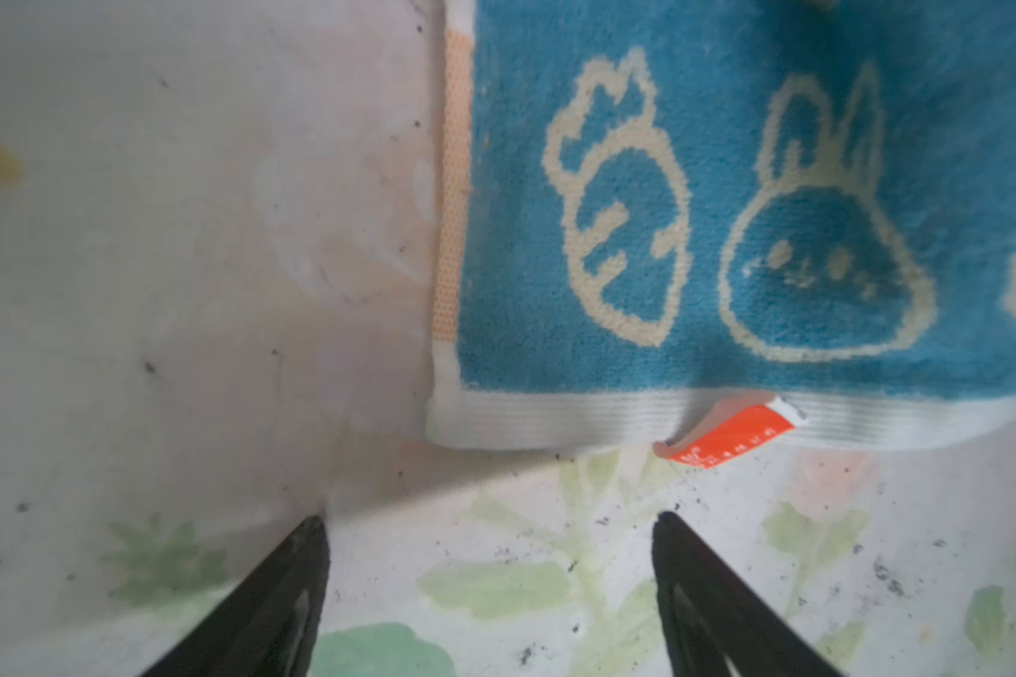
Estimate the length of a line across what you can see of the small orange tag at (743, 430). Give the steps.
Physical size ~ 3.1 cm
Edges: (681, 462), (793, 406)
Size in the image = sqrt((793 - 681)**2 + (462 - 406)**2) = 125 px
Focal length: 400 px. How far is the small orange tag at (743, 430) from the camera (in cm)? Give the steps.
Distance = focal length * physical size / size in the image = 400 * 3.1 / 125 = 9.9 cm
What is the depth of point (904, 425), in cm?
10.0
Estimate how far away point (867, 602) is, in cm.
16.6
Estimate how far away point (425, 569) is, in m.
0.11
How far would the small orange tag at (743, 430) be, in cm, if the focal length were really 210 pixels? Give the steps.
Distance = focal length * physical size / size in the image = 210 * 3.1 / 125 = 5.2 cm
